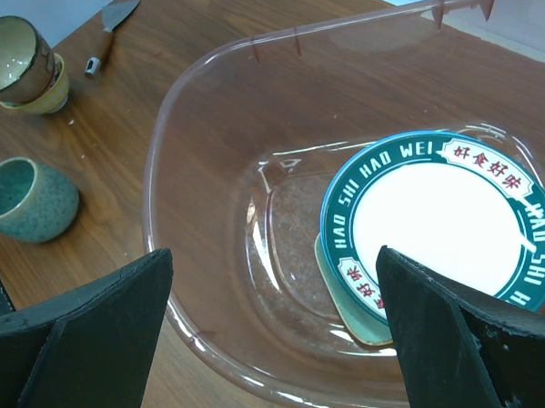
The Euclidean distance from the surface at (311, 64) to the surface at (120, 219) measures 324 mm.
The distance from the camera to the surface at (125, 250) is 471 mm.
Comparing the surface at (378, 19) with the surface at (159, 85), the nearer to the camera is the surface at (378, 19).
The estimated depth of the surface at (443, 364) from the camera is 89 mm.
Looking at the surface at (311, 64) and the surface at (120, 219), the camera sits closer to the surface at (311, 64).
